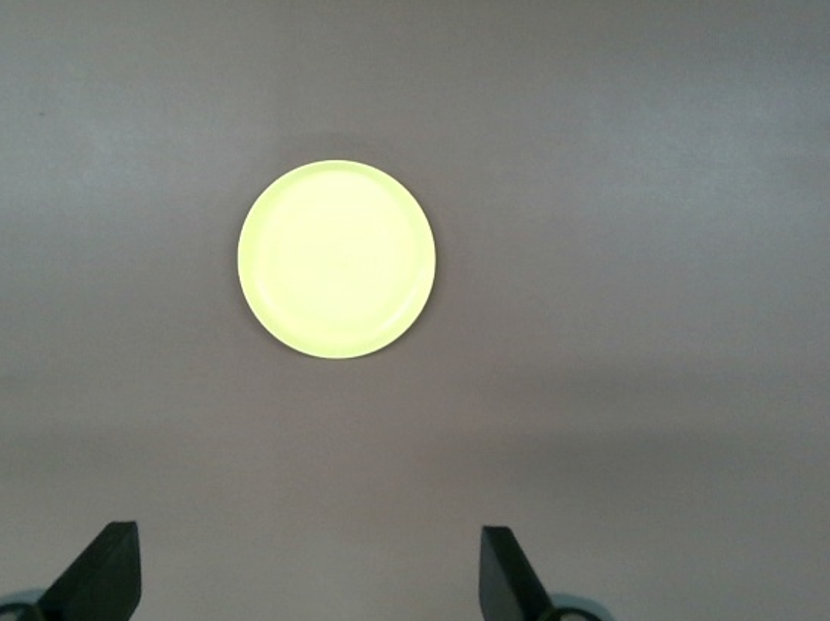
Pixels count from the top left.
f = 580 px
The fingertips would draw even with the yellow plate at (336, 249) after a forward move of 0.40 meters.
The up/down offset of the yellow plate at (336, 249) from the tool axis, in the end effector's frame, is 0.09 meters up.
